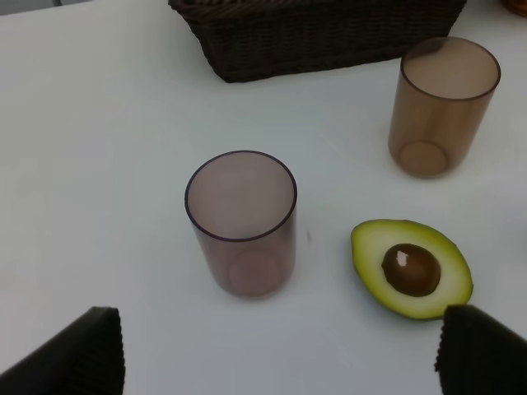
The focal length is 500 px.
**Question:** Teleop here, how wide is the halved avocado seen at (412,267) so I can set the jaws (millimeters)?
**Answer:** That'd be about 76 millimetres.

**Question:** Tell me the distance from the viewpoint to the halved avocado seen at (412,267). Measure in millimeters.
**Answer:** Roughly 340 millimetres.

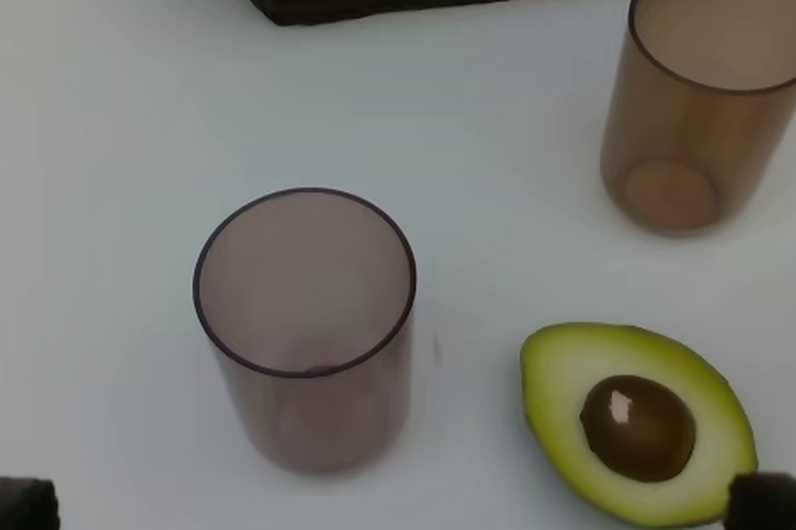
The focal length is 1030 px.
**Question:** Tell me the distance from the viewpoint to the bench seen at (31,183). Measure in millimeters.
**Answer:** Roughly 481 millimetres.

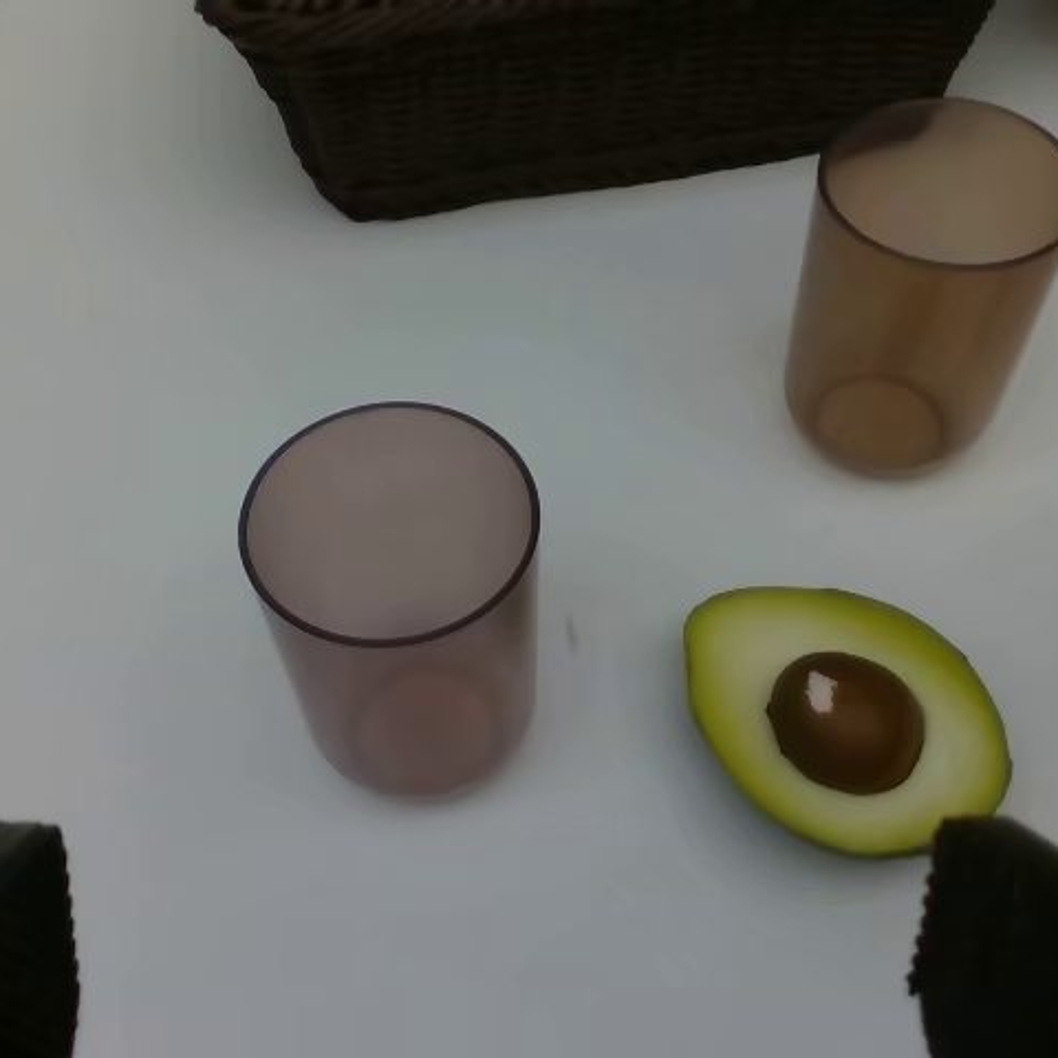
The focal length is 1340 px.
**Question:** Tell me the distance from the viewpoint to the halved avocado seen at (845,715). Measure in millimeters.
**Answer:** Roughly 341 millimetres.

